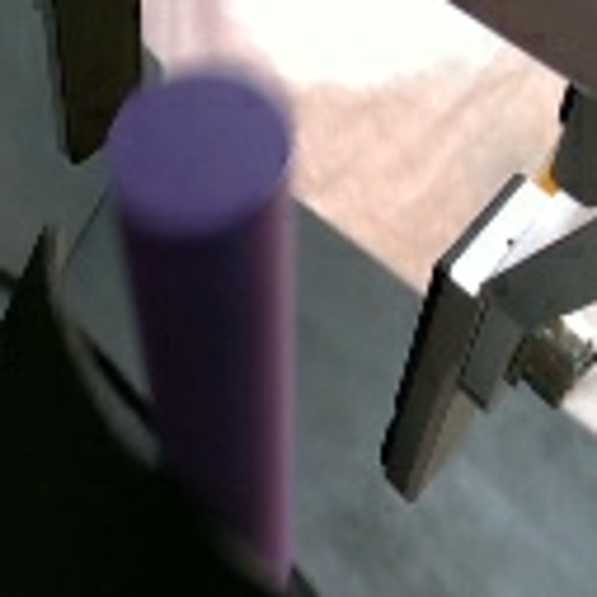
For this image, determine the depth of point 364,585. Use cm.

About 37.9 centimetres.

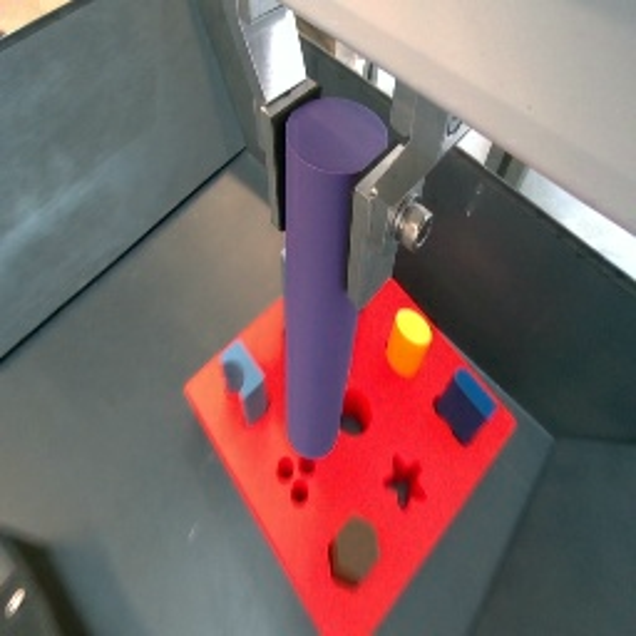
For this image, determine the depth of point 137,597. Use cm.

About 34.9 centimetres.

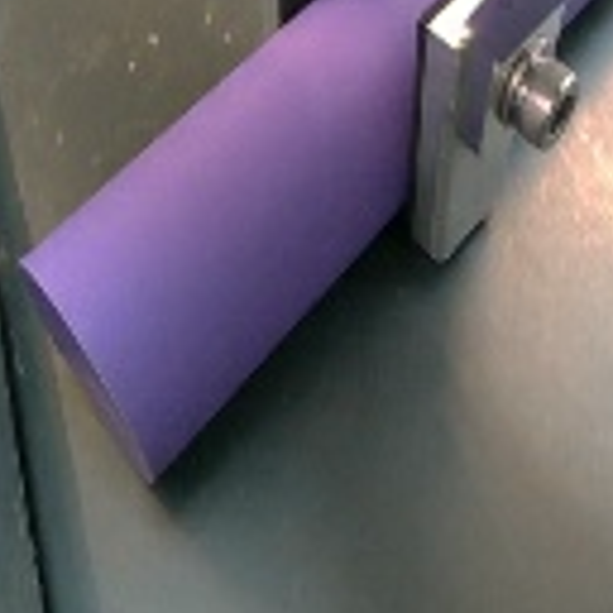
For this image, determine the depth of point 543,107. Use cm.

About 11.7 centimetres.

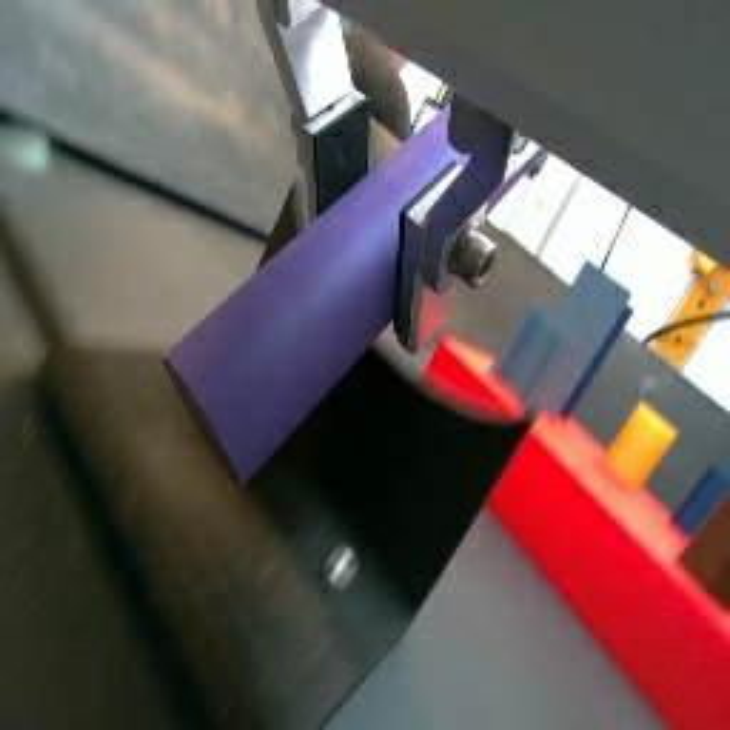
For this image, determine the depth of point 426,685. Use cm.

About 14.8 centimetres.

